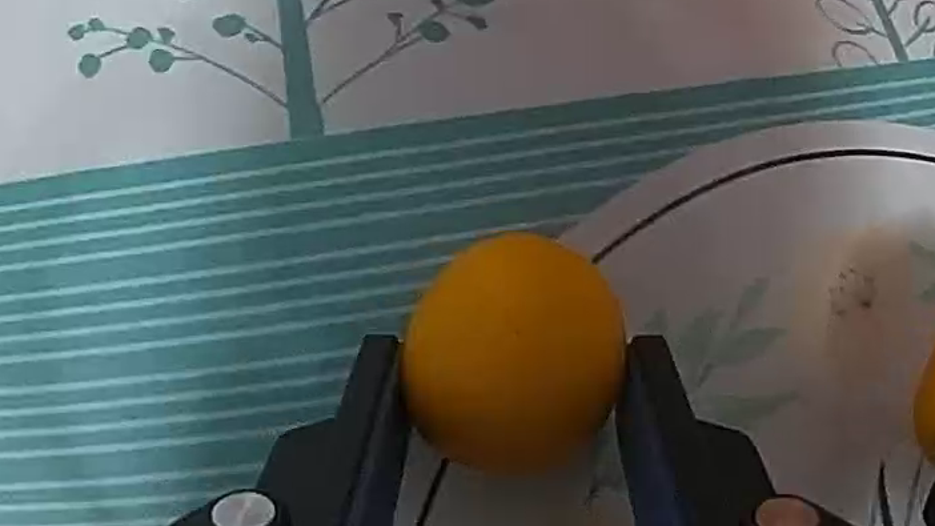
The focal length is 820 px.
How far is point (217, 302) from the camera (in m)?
0.13
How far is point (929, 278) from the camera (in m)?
0.15
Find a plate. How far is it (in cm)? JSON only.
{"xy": [853, 187], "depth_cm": 15.4}
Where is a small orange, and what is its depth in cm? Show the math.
Location: (513, 353)
Edge pixels: (475, 468), (552, 238)
Size in pixels = √((552 − 475)² + (468 − 238)²) = 243 px
Actual size ≈ 3.4 cm
Distance = focal length × actual size ÷ size in pixels = 820 × 3.4 ÷ 243 = 11.5 cm
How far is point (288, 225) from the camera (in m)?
0.14
